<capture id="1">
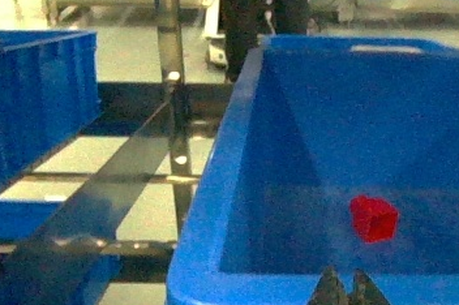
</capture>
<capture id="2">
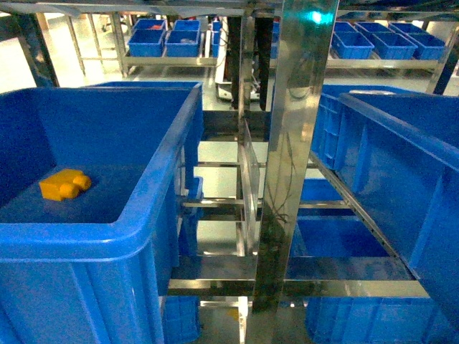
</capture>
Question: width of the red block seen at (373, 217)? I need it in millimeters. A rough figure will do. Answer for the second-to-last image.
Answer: 50 millimeters

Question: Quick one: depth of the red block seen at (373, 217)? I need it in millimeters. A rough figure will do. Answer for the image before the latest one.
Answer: 518 millimeters

